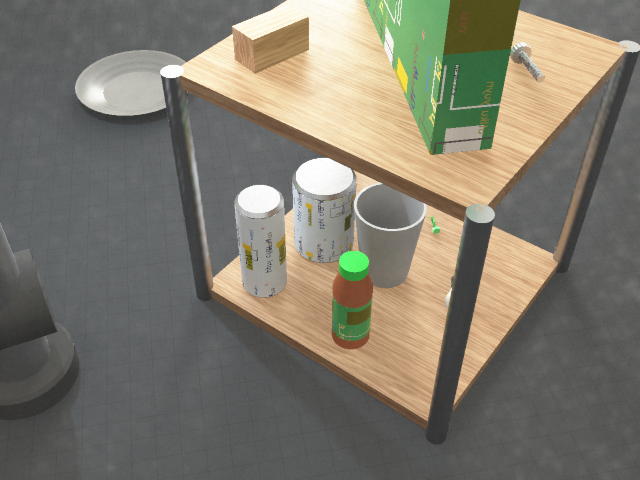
Question: what depth is the cup at 388,243 at
Report lengths in metres.
Answer: About 0.856 m.

Question: Give the depth of the block at 271,38 relative to the camera. Report lengths in metres.
Answer: The depth is 0.705 m.

Question: how far away is the bolt at 524,57 from the camera in this shot
Report lengths in metres.
Answer: Somewhere near 0.713 m.

